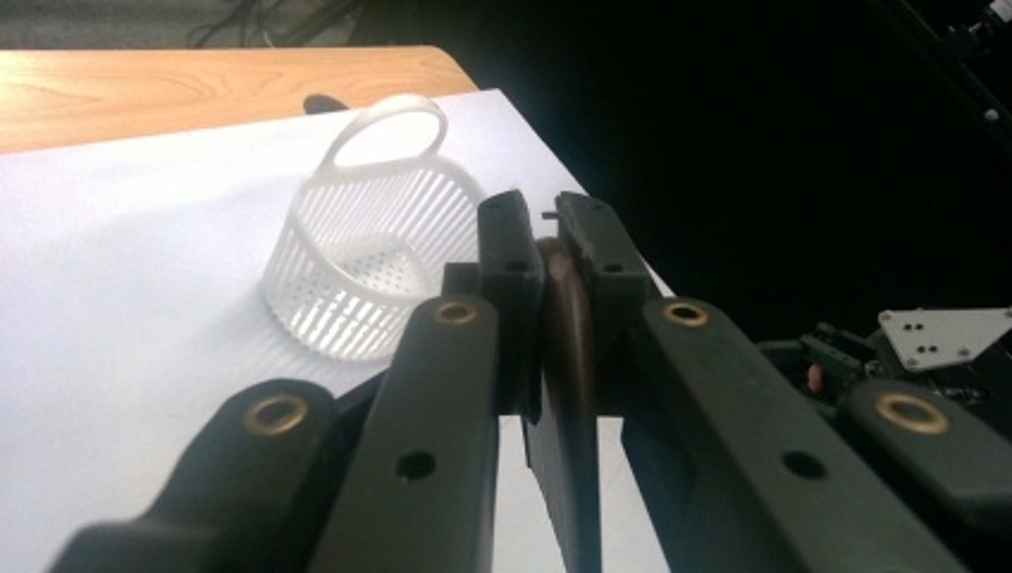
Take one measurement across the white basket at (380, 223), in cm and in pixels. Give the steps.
Real size ~ 14.9 cm
Edge pixels: (287, 328), (443, 158)
Size in the image = sqrt((443 - 287)**2 + (328 - 158)**2) = 231 px
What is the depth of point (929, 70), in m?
0.88
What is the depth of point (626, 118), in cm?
114.9
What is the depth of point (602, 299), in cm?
8.6
